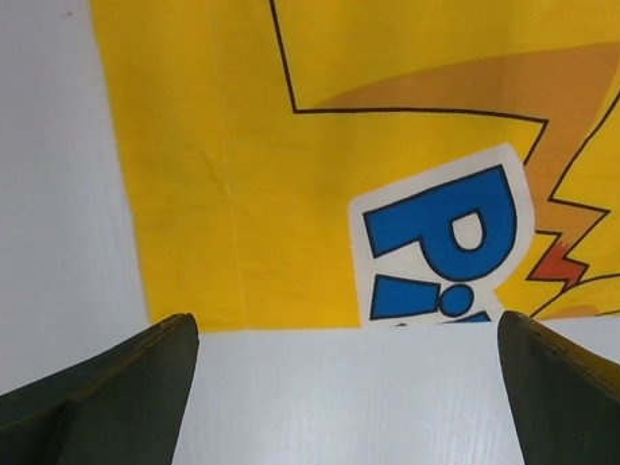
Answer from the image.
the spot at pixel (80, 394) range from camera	9.0 cm
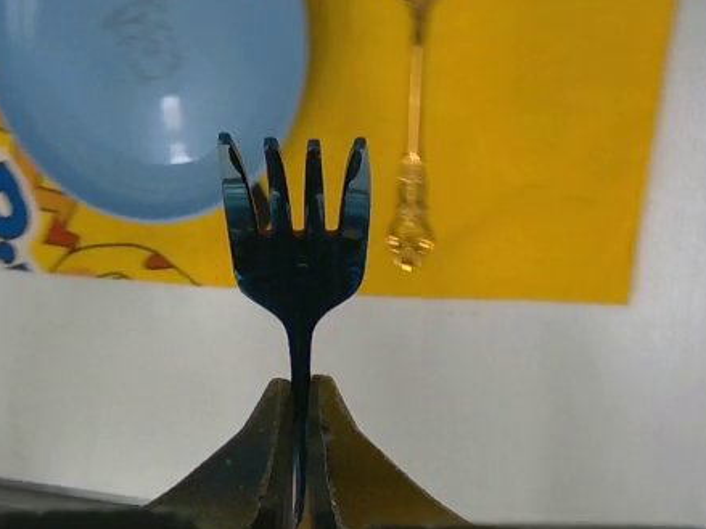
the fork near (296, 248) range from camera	12.5 cm
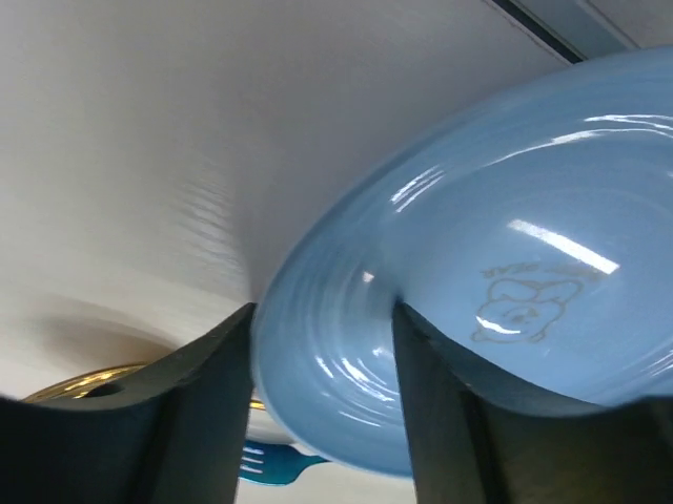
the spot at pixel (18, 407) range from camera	3.9 cm
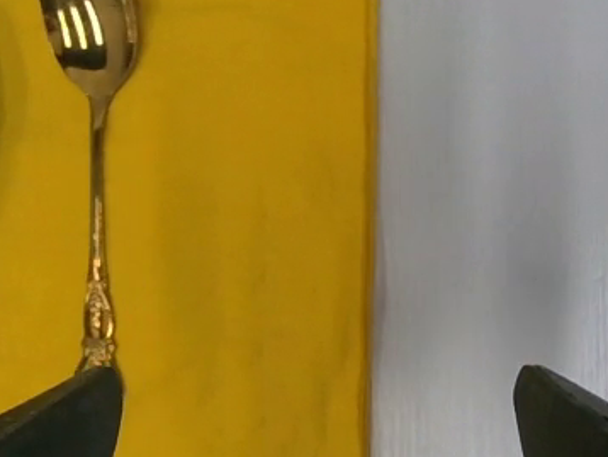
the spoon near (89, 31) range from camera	26.7 cm
